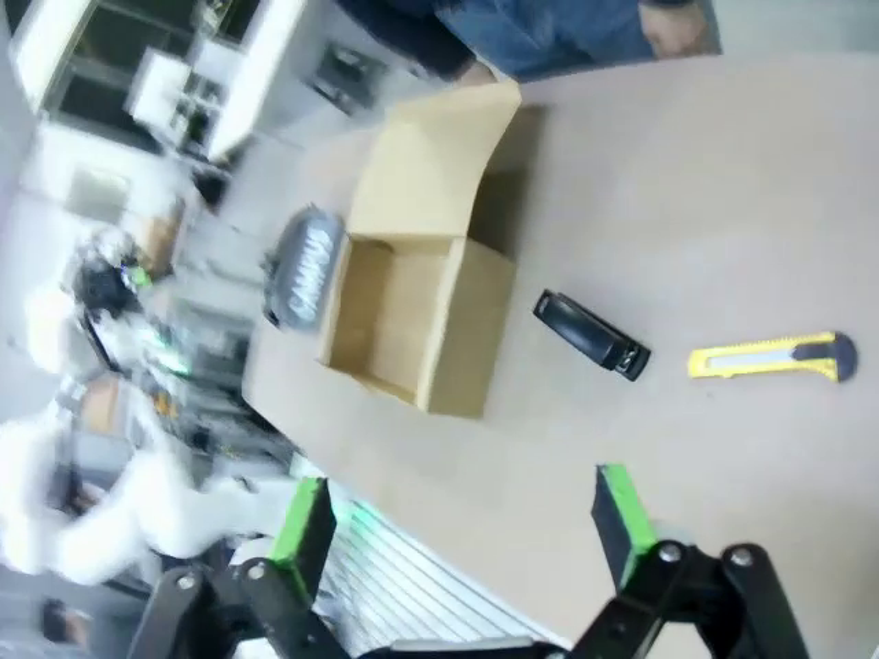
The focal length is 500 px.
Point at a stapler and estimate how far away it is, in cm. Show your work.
Position in the image: (589, 335)
Opposite edges: (580, 350), (600, 319)
Apparent size = sqrt((600 - 580)^2 + (350 - 319)^2) = 37 px
True size ≈ 3.2 cm
Depth = focal length * true size / apparent size = 500 * 3.2 / 37 = 43.2 cm
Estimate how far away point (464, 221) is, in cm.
49.3
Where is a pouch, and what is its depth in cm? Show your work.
Position in the image: (305, 268)
Opposite edges: (285, 325), (318, 209)
Apparent size = sqrt((318 - 285)^2 + (325 - 209)^2) = 121 px
True size ≈ 21.6 cm
Depth = focal length * true size / apparent size = 500 * 21.6 / 121 = 89.3 cm
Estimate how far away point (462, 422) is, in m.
0.574
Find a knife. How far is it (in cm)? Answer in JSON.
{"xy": [769, 359], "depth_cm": 32.7}
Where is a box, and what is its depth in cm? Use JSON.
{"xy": [412, 309], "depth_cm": 67.2}
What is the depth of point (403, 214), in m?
0.576
